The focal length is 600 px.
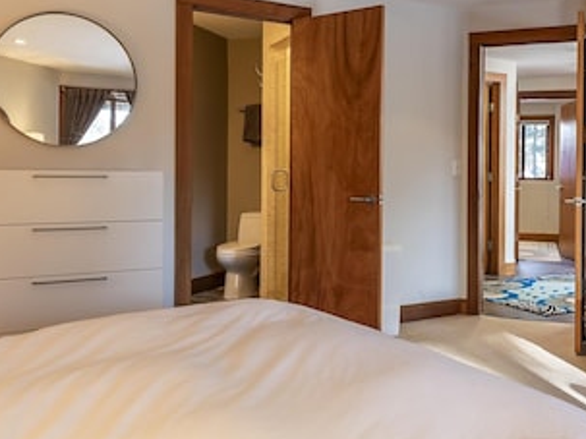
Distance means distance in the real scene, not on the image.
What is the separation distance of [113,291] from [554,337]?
2680 mm

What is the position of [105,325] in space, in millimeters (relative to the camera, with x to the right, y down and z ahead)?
(-441, 250, 1520)

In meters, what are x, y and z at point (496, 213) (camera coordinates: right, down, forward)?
(2.11, -0.06, 5.95)

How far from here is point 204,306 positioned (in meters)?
1.73

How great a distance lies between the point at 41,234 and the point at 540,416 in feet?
7.89

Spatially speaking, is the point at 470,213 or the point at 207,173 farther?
the point at 207,173

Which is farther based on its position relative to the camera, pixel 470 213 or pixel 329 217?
pixel 470 213

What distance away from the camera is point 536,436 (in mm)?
883

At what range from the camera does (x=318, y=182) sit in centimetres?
362

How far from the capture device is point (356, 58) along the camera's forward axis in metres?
3.35

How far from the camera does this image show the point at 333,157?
139 inches

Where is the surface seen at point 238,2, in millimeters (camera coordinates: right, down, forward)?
(-307, -1281, 3485)

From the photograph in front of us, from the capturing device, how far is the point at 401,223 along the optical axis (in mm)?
4121

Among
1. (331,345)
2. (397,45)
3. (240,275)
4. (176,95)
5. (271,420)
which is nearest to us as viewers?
(271,420)

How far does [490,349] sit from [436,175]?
1.31m

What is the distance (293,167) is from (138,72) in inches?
42.1

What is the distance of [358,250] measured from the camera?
342cm

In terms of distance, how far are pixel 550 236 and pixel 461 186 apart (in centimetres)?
471

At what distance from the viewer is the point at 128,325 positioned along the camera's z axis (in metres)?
1.53

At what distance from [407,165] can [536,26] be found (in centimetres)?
132

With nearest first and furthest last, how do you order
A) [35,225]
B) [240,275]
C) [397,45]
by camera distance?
[35,225] < [397,45] < [240,275]

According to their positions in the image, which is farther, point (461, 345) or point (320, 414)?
point (461, 345)

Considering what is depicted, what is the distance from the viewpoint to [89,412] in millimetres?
1024
